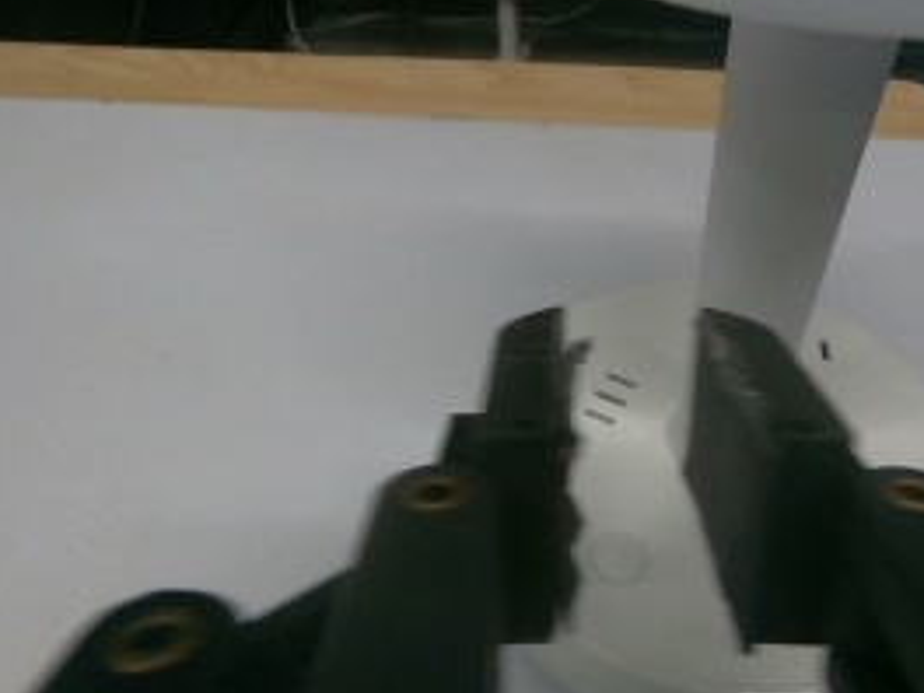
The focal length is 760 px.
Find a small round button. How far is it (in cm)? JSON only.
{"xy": [621, 558], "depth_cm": 15.3}
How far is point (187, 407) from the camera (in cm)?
22.2
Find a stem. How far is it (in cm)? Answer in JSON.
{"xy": [785, 159], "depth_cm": 11.5}
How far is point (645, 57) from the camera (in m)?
1.635
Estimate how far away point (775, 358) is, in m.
0.093
